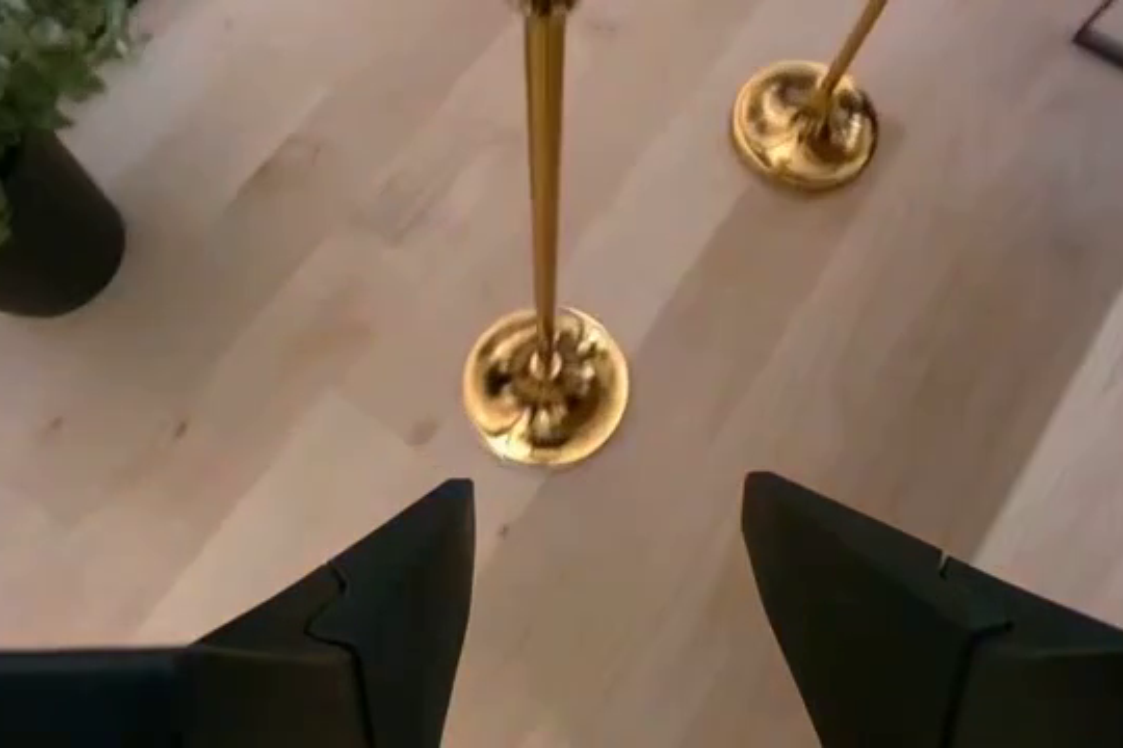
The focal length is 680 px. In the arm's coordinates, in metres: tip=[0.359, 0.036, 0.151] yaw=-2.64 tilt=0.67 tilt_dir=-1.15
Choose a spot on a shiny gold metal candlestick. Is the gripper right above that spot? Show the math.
Shiny gold metal candlestick: at (801, 115)
Going straight down, the gripper lands at: (546, 559)
Gap right in the image ≈ 0.117 m
Gap up in the image ≈ 0.194 m
Image right, in the arm's axes = (cos(yaw), sin(yaw)) = (cos(-2.64), sin(-2.64)) = (-0.877, -0.481)
Image up, in the arm's axes = (-sin(yaw), cos(yaw)) = (0.481, -0.877)
Move = gap right × image right + gap up × image up = 0.117 × (-0.877, -0.481) + 0.194 × (0.481, -0.877) = (-0.009, -0.226) m
New position = tip + move = (0.359, 0.036) + (-0.009, -0.226) = (0.350, -0.190) m
Distance to move = √((-0.009)² + (-0.226)²) = 0.226 m
Lined up (within 0.02 m)? 0.226 ≥ 0.02, so no
